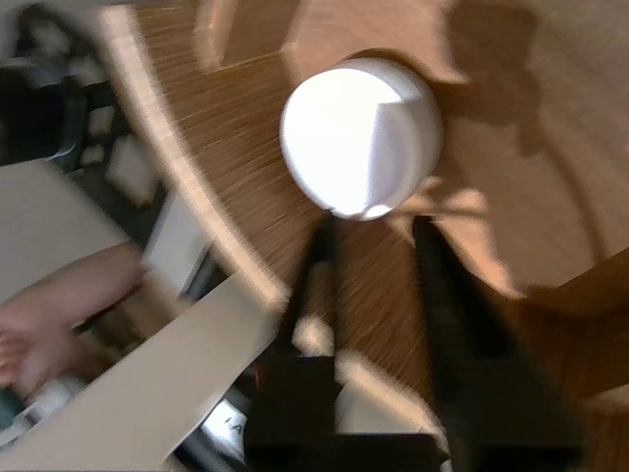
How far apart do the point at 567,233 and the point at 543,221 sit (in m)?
0.013

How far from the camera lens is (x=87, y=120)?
0.389m

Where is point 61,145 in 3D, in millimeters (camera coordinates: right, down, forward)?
(-228, -82, 387)

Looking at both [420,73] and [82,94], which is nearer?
[420,73]

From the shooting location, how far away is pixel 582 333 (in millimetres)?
227

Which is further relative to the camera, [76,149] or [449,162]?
[76,149]

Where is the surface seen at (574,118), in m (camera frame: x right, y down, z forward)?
(0.120, -0.054, 0.187)

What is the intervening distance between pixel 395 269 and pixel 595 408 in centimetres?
12.5

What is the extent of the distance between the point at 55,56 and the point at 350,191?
1.078ft

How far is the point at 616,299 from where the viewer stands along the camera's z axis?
216 mm

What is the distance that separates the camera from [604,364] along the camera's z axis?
7.86 inches

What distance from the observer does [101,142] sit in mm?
401

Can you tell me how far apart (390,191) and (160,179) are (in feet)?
0.811

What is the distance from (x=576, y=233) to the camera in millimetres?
213

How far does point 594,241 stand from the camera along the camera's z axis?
0.689 ft

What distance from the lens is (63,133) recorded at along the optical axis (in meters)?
0.381

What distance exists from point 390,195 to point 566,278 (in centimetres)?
11.3

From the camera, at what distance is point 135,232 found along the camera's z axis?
42.7 centimetres

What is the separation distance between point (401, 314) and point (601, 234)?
11.4cm

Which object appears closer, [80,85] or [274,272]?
[274,272]

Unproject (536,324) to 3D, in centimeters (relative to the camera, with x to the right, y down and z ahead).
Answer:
(13.2, 5.2, 24.3)
